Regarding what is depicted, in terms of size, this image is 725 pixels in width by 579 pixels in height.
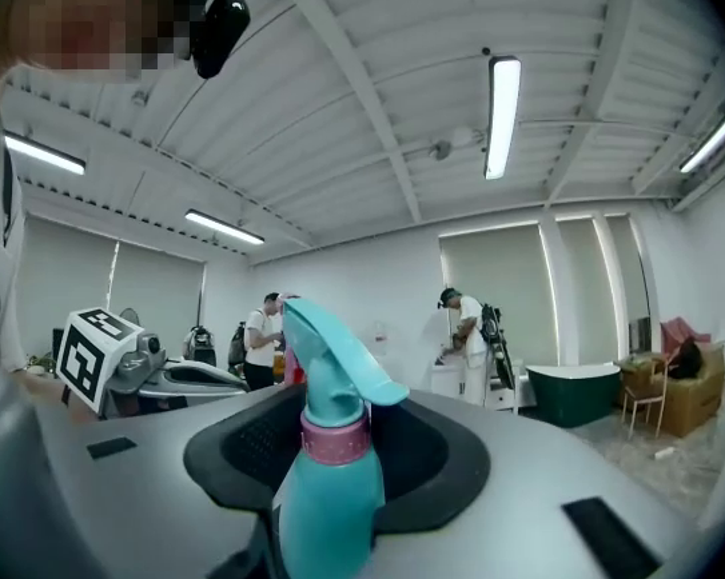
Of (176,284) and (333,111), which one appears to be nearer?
(333,111)

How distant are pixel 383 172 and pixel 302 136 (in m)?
0.915

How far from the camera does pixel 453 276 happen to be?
2709mm

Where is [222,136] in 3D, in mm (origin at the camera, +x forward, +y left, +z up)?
(1220, 1171, 1303)

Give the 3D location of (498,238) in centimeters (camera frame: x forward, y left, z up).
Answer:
(254.2, -193.5, 71.1)

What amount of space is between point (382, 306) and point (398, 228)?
114.3 cm

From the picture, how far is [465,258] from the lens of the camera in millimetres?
2686

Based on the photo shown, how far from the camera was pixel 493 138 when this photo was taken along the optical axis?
1136 millimetres

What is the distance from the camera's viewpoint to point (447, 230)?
2747mm

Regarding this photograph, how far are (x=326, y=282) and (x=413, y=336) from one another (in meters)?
1.619

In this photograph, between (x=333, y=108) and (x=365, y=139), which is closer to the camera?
(x=333, y=108)

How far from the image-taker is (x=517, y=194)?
7.143ft

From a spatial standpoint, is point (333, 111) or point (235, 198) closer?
point (333, 111)

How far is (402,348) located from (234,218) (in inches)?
119.82

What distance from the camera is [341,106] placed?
116.9 centimetres

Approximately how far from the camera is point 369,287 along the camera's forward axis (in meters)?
3.034

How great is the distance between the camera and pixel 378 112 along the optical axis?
3.746 feet
